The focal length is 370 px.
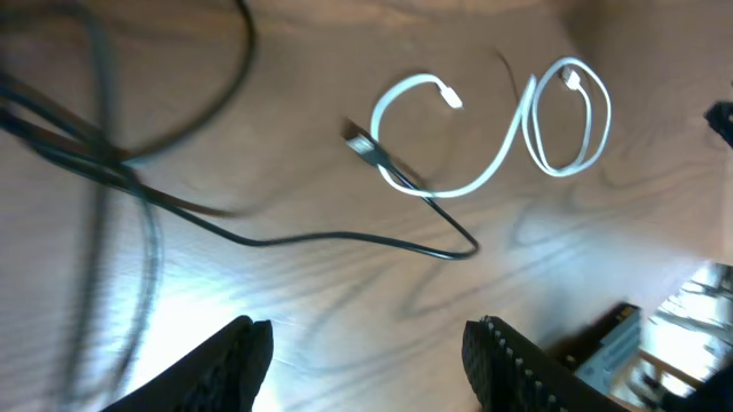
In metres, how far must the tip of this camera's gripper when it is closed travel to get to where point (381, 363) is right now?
0.237

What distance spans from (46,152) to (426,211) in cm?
24.9

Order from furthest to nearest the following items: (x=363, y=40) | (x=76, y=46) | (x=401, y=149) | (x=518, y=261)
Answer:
(x=518, y=261), (x=401, y=149), (x=363, y=40), (x=76, y=46)

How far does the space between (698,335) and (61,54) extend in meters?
3.348

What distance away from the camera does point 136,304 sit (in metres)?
0.211

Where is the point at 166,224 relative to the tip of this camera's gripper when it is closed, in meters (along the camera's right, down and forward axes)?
(-0.117, -0.023, 0.119)

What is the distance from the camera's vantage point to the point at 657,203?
55.1 cm

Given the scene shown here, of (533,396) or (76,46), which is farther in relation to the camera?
(76,46)

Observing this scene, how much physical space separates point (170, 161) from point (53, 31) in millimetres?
78

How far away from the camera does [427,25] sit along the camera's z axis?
0.293 m

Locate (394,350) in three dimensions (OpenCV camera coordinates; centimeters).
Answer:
(2.1, 12.3, 31.6)

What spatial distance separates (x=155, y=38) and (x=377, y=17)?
0.147 meters

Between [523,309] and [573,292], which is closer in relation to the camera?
[523,309]

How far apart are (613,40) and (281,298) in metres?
0.471

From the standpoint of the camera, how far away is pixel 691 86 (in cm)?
56.2

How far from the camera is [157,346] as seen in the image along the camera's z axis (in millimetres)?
219

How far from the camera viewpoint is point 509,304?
0.392 meters

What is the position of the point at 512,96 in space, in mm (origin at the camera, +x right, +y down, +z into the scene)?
(136, -105, 355)

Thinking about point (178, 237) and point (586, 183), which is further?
point (586, 183)

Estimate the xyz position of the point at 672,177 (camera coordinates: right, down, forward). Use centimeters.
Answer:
(46.6, -4.4, 56.7)

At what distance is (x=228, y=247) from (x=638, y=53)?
540mm

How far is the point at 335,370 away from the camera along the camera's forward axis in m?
0.287

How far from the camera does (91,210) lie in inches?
7.64

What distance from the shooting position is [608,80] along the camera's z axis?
1.446 ft

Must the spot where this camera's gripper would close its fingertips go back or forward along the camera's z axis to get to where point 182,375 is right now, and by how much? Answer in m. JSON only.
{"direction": "back", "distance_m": 0.031}

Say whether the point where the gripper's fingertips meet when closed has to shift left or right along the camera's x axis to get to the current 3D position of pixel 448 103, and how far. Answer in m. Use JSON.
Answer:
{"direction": "right", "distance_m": 0.067}

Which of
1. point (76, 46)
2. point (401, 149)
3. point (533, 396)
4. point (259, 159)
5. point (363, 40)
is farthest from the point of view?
point (401, 149)
